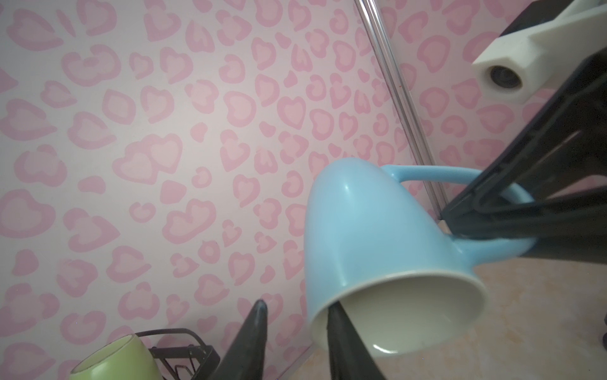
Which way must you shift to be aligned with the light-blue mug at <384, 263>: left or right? Right
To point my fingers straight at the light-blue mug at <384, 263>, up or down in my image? Up
